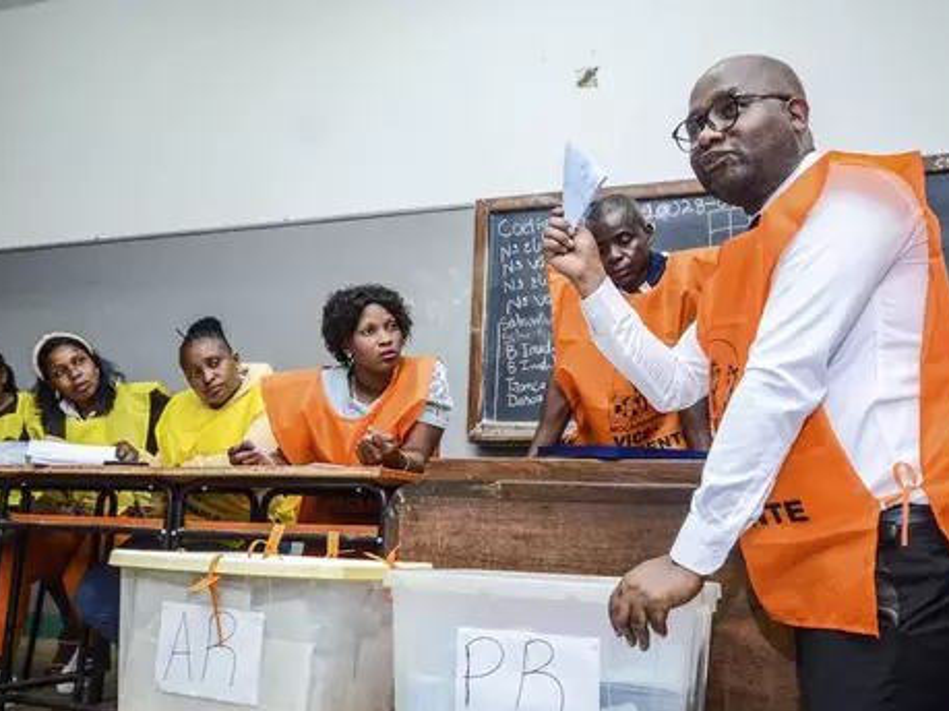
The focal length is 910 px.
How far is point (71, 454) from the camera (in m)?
2.479
